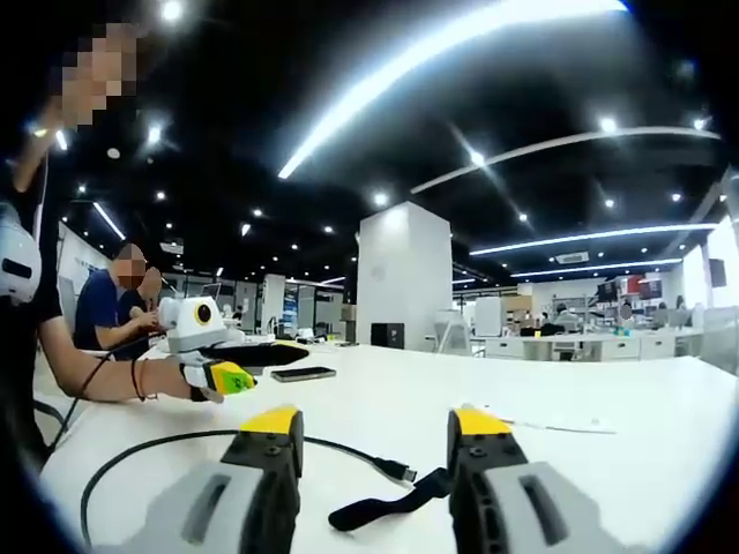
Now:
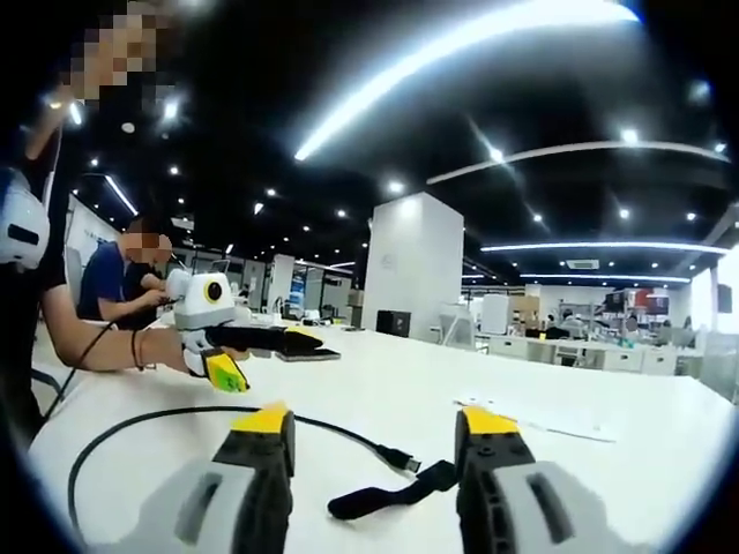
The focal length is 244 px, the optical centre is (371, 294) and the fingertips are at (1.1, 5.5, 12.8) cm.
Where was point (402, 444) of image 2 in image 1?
[398, 455]
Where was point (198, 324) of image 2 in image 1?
[190, 346]
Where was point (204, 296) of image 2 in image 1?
[195, 318]
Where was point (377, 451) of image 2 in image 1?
[374, 464]
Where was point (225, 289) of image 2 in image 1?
[214, 310]
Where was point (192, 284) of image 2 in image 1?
[182, 308]
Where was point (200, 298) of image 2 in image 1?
[190, 321]
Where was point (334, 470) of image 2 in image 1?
[334, 485]
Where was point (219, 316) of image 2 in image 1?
[211, 338]
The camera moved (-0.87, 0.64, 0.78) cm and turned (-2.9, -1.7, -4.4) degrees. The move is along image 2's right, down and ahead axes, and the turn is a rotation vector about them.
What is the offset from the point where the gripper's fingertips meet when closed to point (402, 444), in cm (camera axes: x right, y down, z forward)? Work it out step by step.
Match in image 1: (398, 455)
Lens distortion: too large to triangulate
Depth by eye ≈ 22.8 cm
Right of the camera ≈ 3.3 cm
Down from the camera ≈ 16.3 cm
Offset = (right, down, depth) − fingertips = (3.3, 16.3, 22.8) − (1.1, 5.5, 12.8) = (2.2, 10.8, 10.0) cm
Would closing now pinch that exact spot? no
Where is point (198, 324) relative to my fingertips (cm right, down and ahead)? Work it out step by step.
Match in image 1: (190, 346)
Lens distortion: too large to triangulate
Depth by eye ≈ 22.1 cm
Right of the camera ≈ -19.5 cm
Down from the camera ≈ 3.4 cm
Offset = (right, down, depth) − fingertips = (-19.5, 3.4, 22.1) − (1.1, 5.5, 12.8) = (-20.6, -2.1, 9.3) cm
Would closing now pinch that exact spot? no
